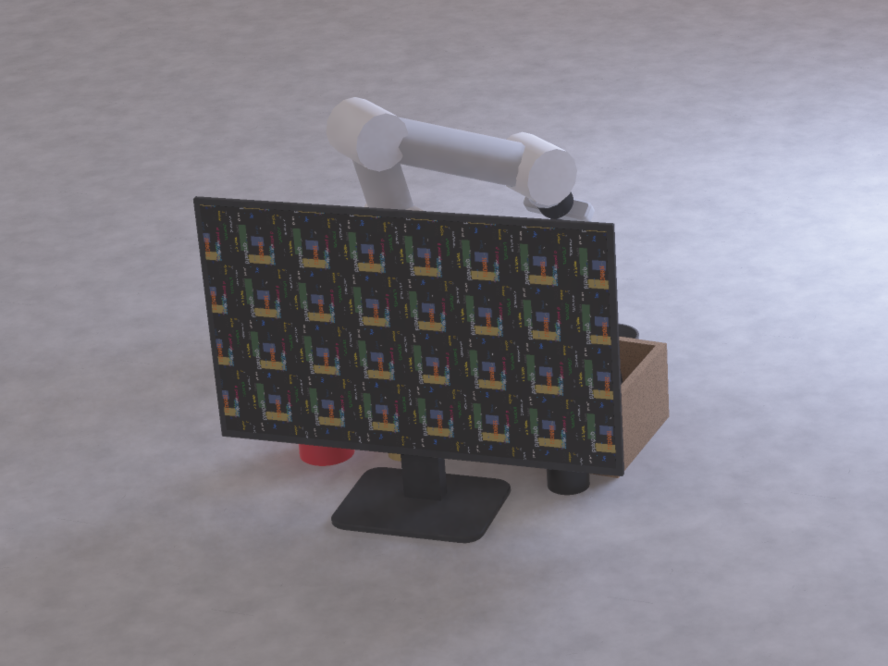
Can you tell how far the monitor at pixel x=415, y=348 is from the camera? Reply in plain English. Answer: Depth: 313 centimetres.
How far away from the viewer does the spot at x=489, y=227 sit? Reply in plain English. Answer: Roughly 301 centimetres.
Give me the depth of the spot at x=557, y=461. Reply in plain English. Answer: Looks like 313 centimetres.
